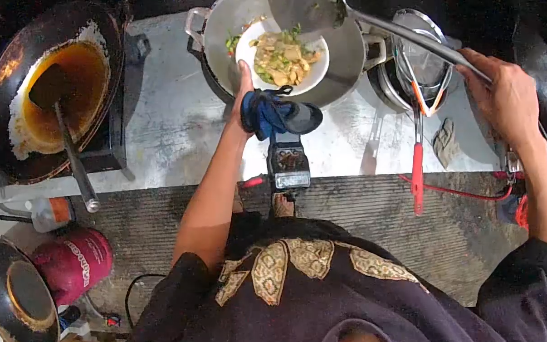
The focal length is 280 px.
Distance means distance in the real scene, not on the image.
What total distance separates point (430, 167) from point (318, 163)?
0.407 meters

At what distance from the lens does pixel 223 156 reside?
43.3 centimetres

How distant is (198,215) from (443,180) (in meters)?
1.565

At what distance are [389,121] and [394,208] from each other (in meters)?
0.772

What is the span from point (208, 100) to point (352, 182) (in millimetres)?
944

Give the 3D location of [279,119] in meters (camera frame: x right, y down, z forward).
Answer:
(0.010, -0.080, 0.427)

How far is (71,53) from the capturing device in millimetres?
519

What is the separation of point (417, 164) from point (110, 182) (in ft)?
2.800

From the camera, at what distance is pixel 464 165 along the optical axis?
86.6 centimetres

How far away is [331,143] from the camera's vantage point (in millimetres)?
806

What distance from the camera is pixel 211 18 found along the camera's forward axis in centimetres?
57.7

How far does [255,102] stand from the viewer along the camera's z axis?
0.428 metres

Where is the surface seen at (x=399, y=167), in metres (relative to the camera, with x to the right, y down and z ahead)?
(0.413, -0.018, 0.848)

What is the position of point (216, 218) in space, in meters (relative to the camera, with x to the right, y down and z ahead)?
(-0.083, 0.069, 0.400)

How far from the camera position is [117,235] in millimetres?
1171

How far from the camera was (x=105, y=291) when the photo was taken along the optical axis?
115.2cm

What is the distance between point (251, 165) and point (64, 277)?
0.897m

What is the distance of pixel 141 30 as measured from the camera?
732 millimetres
